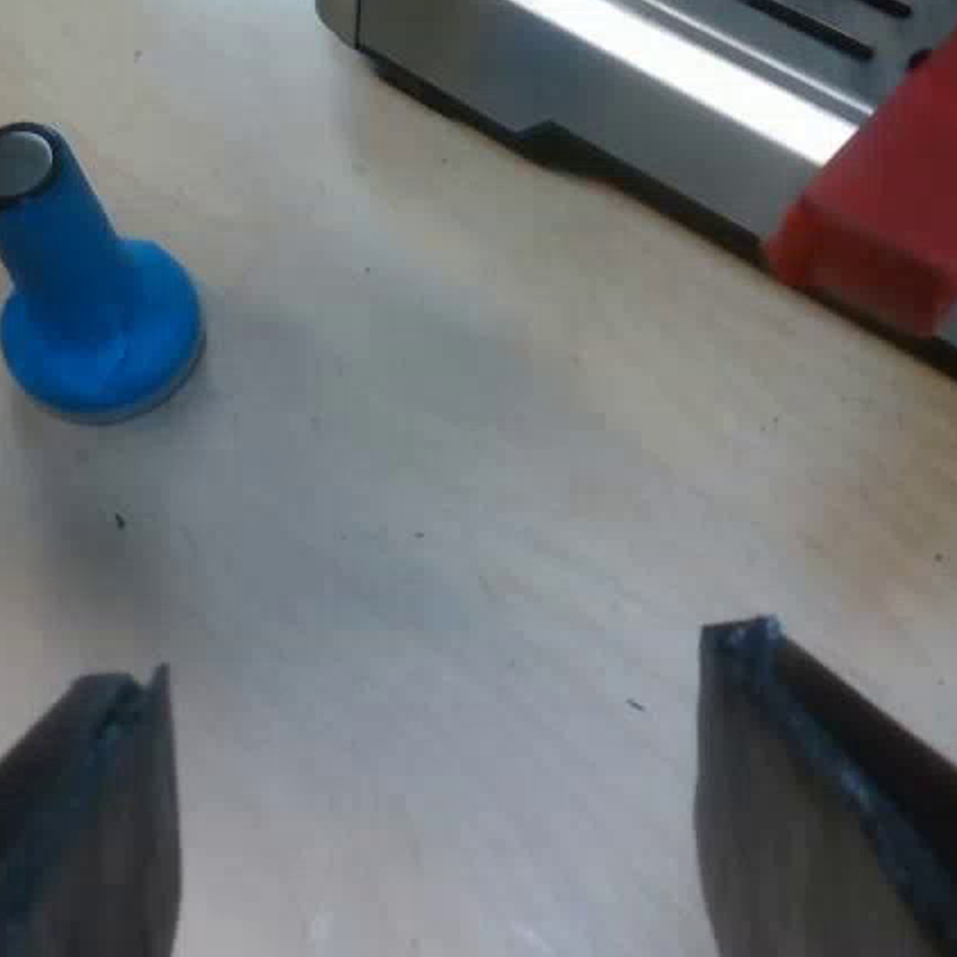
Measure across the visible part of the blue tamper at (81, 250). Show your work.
Physical size ~ 7.4 cm
Endpoints: (49, 127), (124, 417)
Size in pixels = sqrt((124 - 49)**2 + (417 - 127)**2) = 300 px
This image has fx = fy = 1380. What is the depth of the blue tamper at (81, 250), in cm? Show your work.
Depth = focal length * physical size / size in pixels = 1380 * 7.4 / 300 = 34.0 cm
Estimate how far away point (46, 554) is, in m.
0.34
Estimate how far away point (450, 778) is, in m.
0.30
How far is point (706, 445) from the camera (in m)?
0.33
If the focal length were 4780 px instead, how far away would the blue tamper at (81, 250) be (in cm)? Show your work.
Depth = focal length * physical size / size in pixels = 4780 * 7.4 / 300 = 117.9 cm
